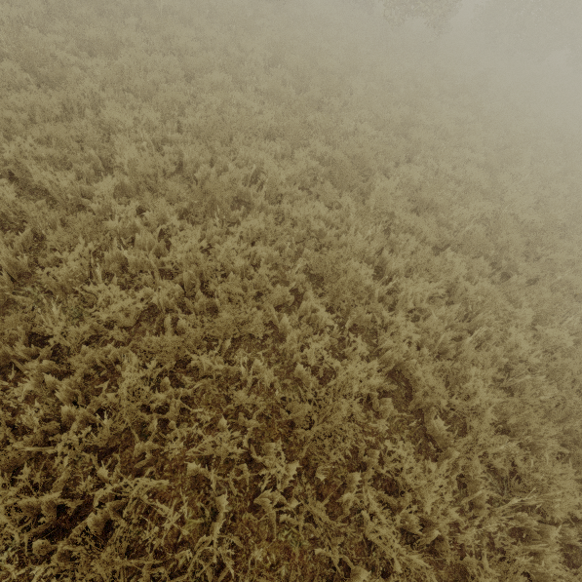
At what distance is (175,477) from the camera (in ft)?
10.1

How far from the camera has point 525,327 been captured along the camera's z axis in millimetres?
4979

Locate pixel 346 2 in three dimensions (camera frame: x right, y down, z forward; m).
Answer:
(2.96, -15.22, 16.59)

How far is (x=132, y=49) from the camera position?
739 cm

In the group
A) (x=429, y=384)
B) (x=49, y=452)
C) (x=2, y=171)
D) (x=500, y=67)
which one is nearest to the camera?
(x=49, y=452)

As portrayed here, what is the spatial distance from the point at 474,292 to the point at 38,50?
10.2 m

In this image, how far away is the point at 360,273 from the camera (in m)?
4.74

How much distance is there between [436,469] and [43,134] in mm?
7678

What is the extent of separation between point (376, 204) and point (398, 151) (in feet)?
8.16

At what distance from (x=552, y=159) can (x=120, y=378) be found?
12977mm

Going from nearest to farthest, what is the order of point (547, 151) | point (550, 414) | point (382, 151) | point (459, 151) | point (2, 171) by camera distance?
1. point (550, 414)
2. point (2, 171)
3. point (382, 151)
4. point (459, 151)
5. point (547, 151)

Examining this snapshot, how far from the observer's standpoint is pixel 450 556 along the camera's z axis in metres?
2.90

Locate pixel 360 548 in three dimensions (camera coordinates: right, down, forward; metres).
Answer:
(0.69, 2.54, 3.04)

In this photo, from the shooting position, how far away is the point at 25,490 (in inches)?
111

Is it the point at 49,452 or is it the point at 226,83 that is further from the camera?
the point at 226,83

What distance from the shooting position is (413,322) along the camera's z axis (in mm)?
4949

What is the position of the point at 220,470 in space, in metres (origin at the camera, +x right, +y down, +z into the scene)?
(-0.72, 1.85, 3.20)

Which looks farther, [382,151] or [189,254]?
[382,151]

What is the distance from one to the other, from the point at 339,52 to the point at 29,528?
1447 centimetres

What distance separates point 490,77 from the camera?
44.7ft

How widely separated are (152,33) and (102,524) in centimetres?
1148

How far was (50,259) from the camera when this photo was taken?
4100mm

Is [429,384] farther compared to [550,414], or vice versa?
[550,414]
